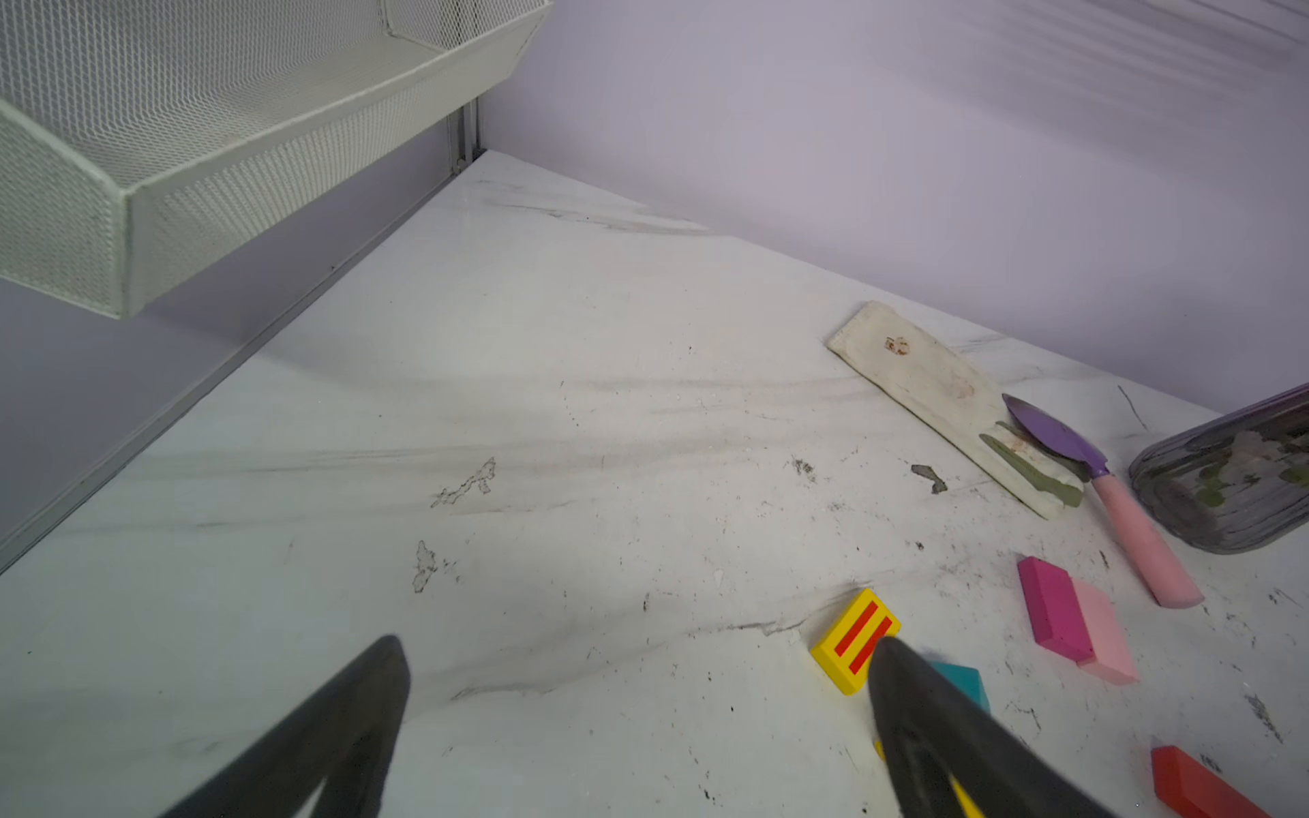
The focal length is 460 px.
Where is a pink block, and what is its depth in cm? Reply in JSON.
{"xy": [1061, 634], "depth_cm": 31.5}
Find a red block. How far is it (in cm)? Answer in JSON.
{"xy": [1188, 782], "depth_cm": 27.4}
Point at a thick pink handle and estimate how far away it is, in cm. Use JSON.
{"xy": [1161, 569], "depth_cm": 36.7}
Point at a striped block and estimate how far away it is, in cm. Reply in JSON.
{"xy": [843, 654], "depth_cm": 27.1}
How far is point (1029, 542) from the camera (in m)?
0.379
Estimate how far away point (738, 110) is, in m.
0.513
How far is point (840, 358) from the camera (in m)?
0.473
